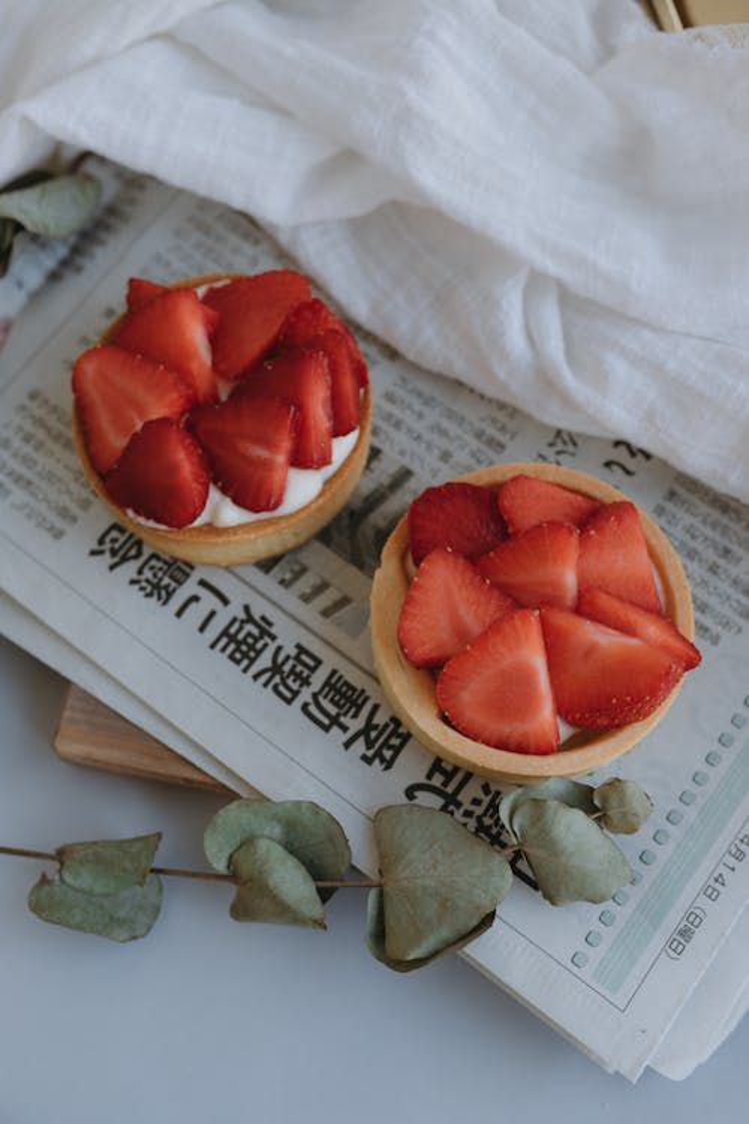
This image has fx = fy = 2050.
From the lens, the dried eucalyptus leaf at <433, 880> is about 20 inches away.
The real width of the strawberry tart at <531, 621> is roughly 3 inches.
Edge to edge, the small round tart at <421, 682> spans 3 inches.
